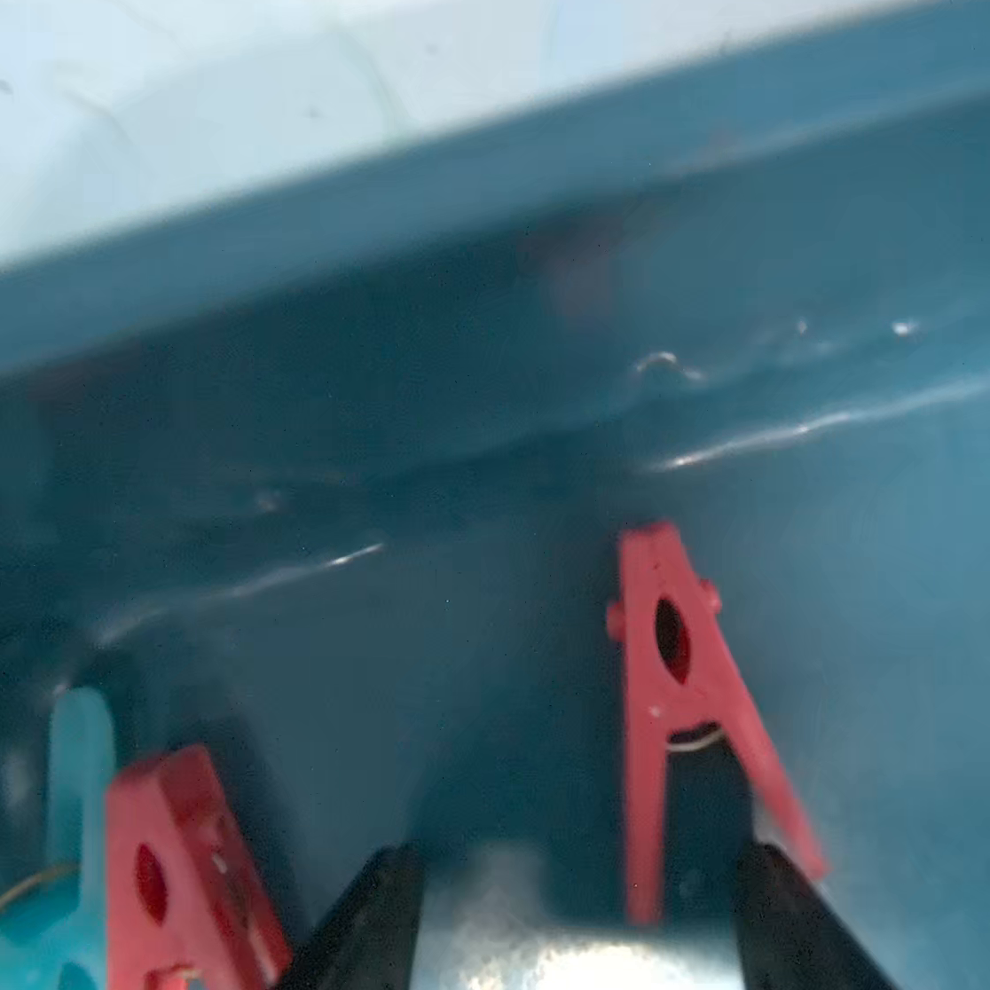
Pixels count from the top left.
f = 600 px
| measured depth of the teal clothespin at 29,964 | 8.2 cm |
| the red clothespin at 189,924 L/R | Left |
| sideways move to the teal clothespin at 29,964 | Left 7.6 cm |
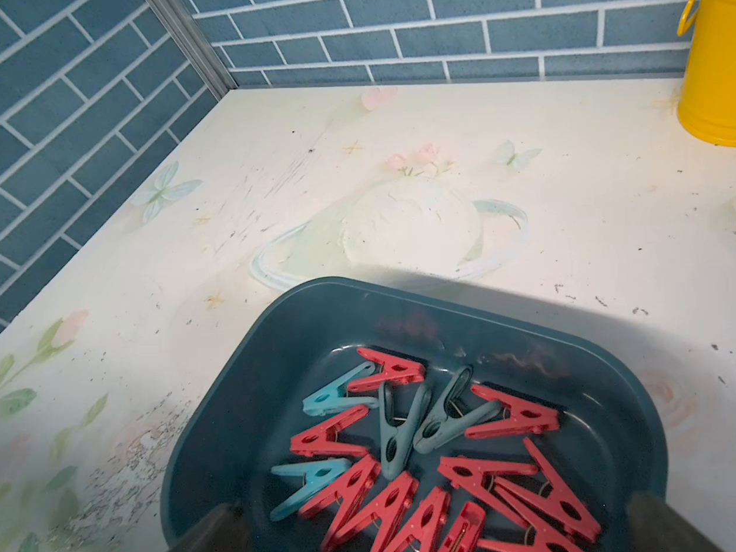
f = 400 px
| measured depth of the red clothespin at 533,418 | 23.9 cm |
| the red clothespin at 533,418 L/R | Right |
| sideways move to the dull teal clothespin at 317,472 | Left 7.3 cm |
